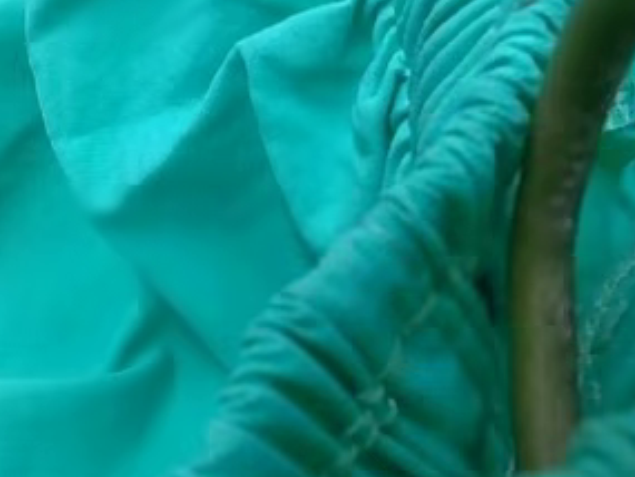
Input: What's the depth to point (411,402)?
Output: 7.9 cm
Input: What's the depth to point (328,65)?
Output: 11.4 cm
Input: What's the depth to point (484,406)?
Output: 8.1 cm
